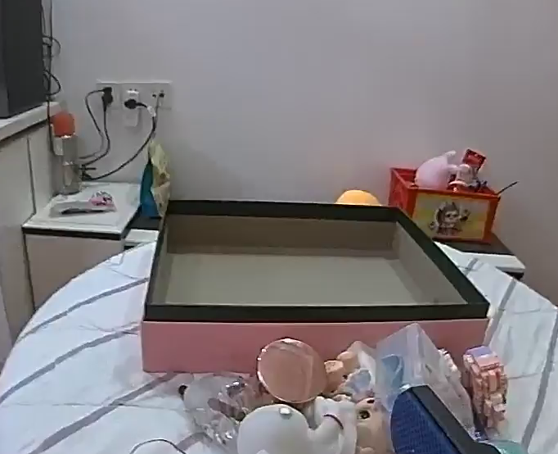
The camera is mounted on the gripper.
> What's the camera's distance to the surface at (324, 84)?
Around 1.57 m.
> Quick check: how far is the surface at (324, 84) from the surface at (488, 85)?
Looks like 0.58 m.
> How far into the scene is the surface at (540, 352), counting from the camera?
Roughly 0.43 m.
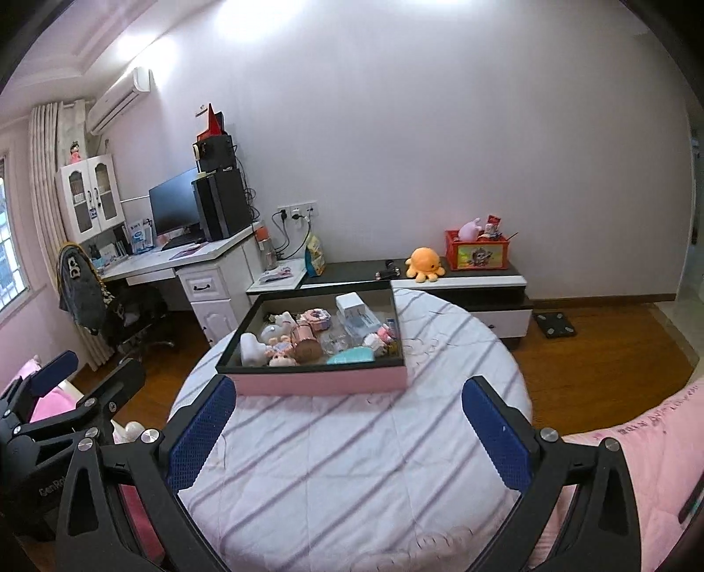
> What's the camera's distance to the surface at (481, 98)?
Around 1.04 m.
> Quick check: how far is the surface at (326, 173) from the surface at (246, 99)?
Looks like 0.72 m.
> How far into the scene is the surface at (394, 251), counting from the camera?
Roughly 1.58 m.
